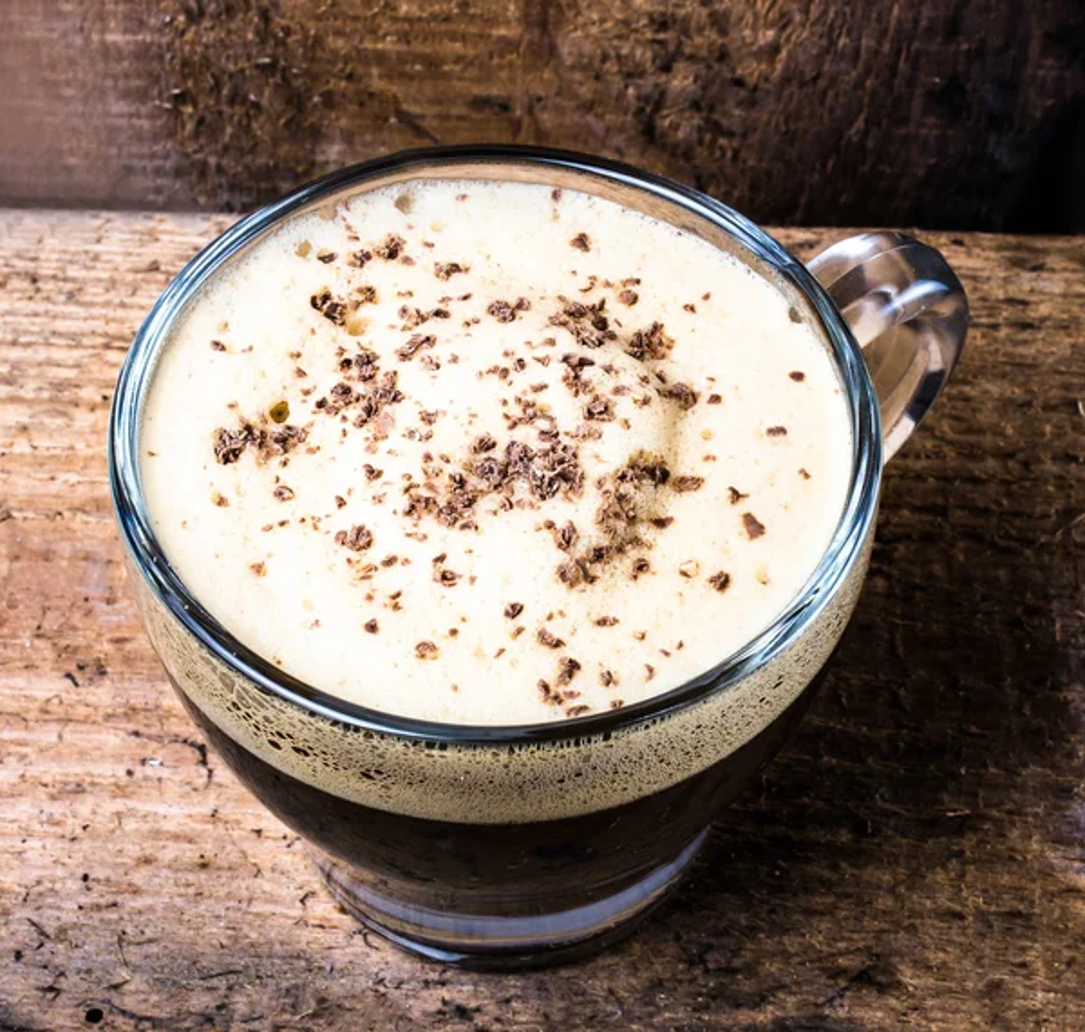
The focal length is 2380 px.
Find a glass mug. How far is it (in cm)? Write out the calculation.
Location: (586, 776)
Endpoints: (333, 891), (883, 234)
Size in the image = sqrt((883 - 333)^2 + (891 - 234)^2) = 857 px
True size ≈ 10.5 cm
Depth = focal length * true size / size in the image = 2380 * 10.5 / 857 = 29.2 cm
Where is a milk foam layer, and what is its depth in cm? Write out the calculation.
Location: (494, 452)
Endpoints: (141, 441), (847, 463)
Size in the image = sqrt((847 - 141)^2 + (463 - 441)^2) = 706 px
True size ≈ 8.8 cm
Depth = focal length * true size / size in the image = 2380 * 8.8 / 706 = 29.7 cm
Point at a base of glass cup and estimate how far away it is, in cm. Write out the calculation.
Location: (505, 931)
Endpoints: (349, 913), (679, 881)
Size in the image = sqrt((679 - 349)^2 + (913 - 881)^2) = 332 px
True size ≈ 4.6 cm
Depth = focal length * true size / size in the image = 2380 * 4.6 / 332 = 33.0 cm
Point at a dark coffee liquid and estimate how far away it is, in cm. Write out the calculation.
Location: (505, 852)
Endpoints: (288, 825), (733, 797)
Size in the image = sqrt((733 - 288)^2 + (825 - 797)^2) = 446 px
True size ≈ 5.5 cm
Depth = focal length * true size / size in the image = 2380 * 5.5 / 446 = 29.3 cm
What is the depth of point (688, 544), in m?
0.287
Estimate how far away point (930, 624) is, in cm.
36.3
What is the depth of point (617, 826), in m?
0.288
